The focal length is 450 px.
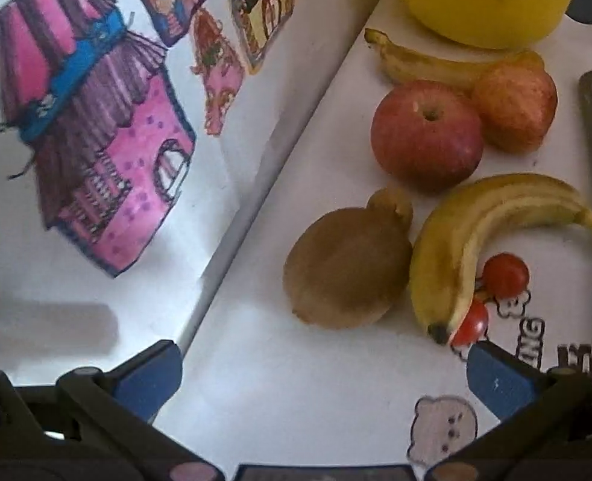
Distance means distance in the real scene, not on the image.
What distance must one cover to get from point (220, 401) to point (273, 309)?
0.058 m

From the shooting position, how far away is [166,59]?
16.4cm

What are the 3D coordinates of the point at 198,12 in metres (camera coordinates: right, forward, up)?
(-0.045, 0.177, 0.100)

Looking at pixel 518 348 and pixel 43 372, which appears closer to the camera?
pixel 43 372

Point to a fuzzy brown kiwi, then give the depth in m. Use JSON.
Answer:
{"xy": [347, 268], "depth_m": 0.203}

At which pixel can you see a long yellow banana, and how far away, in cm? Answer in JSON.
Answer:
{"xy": [477, 233], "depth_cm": 21.1}

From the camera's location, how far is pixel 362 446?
0.630 feet

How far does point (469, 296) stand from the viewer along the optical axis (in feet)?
0.610

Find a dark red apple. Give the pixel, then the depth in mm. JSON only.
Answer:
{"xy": [426, 135], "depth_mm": 243}

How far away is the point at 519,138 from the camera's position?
10.25 inches

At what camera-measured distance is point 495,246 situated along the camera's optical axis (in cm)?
24.8

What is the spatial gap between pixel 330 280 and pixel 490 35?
28.6cm

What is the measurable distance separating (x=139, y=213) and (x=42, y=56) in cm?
7.6

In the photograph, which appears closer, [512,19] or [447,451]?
[447,451]

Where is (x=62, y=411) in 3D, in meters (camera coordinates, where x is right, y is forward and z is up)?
(-0.051, 0.083, -0.037)

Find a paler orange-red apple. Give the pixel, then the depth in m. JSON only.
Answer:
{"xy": [518, 106], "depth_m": 0.249}

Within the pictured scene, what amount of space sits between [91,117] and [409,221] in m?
0.177

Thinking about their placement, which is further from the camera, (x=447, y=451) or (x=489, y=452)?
(x=447, y=451)

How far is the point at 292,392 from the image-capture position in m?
0.212

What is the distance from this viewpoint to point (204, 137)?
200mm

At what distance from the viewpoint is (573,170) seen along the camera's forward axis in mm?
276
